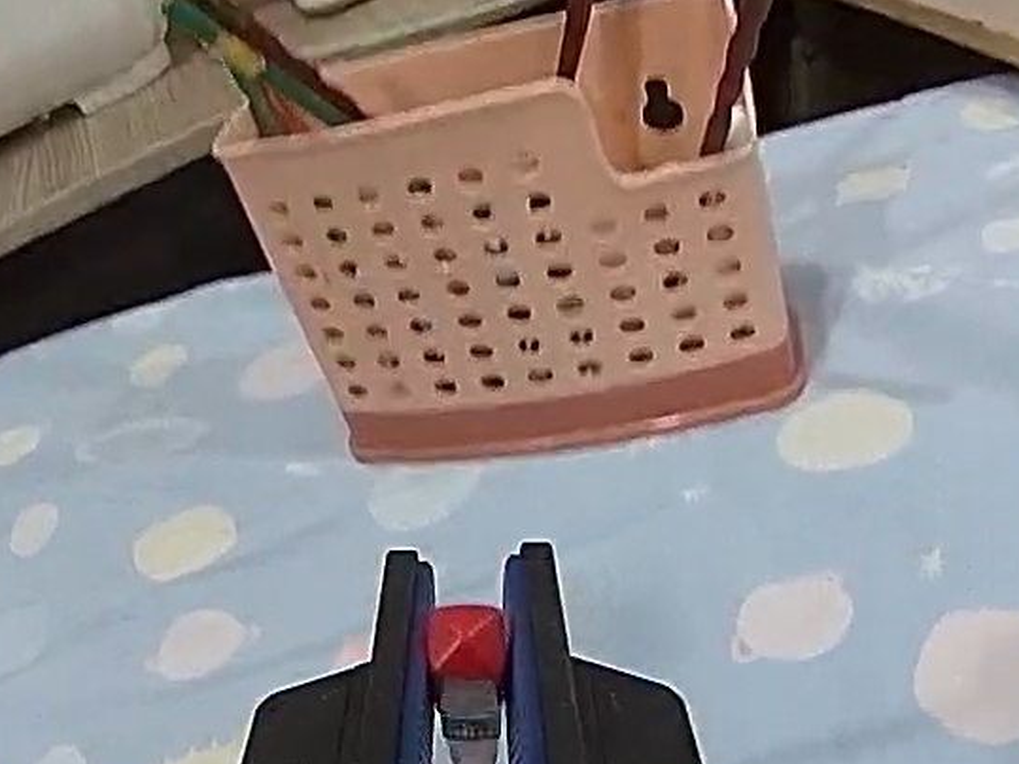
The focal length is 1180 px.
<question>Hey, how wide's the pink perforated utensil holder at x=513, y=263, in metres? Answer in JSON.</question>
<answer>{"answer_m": 0.179}</answer>
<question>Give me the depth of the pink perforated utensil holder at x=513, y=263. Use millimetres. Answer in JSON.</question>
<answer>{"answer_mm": 407}</answer>
